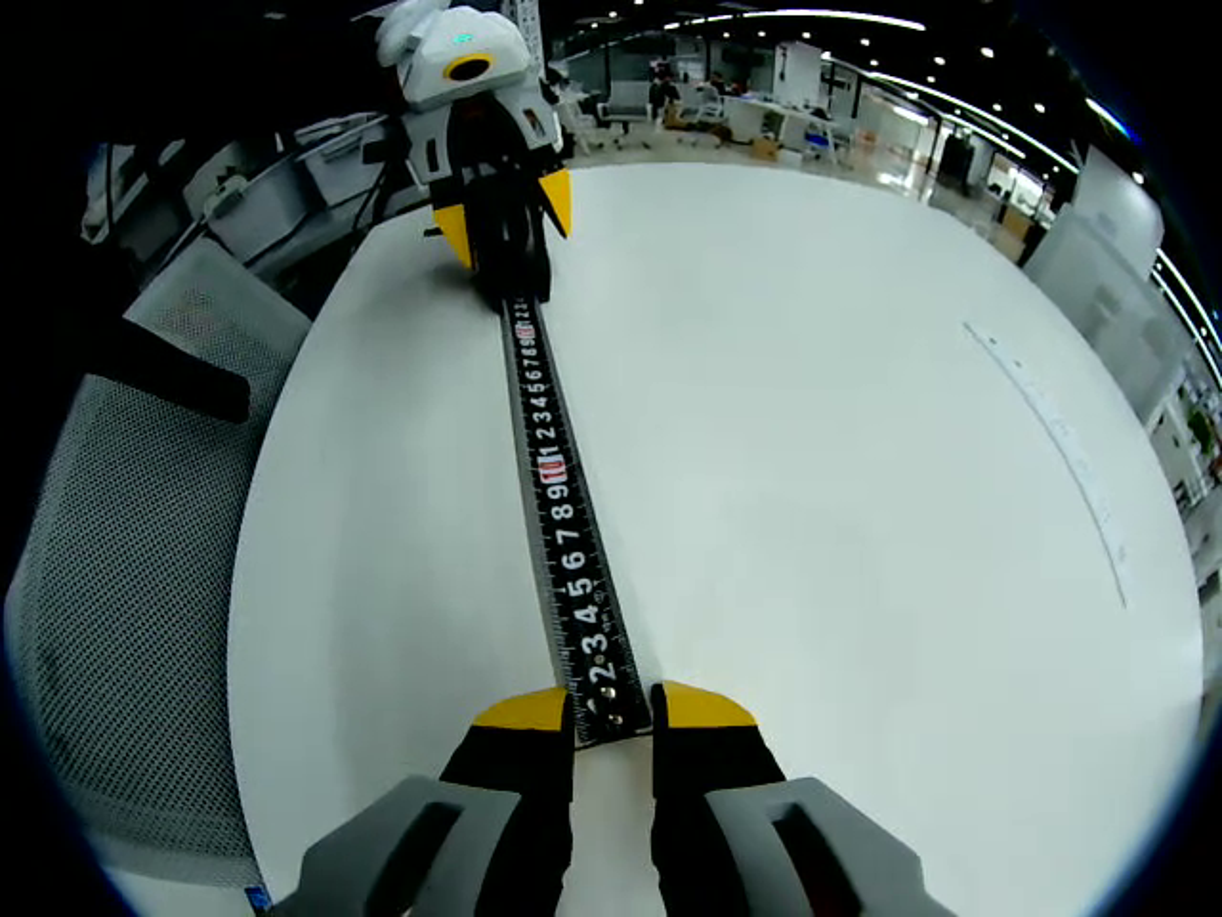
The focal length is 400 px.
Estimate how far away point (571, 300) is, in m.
0.24
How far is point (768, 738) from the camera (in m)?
0.11
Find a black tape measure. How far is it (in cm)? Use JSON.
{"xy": [587, 635], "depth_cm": 12.7}
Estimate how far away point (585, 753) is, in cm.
11.5
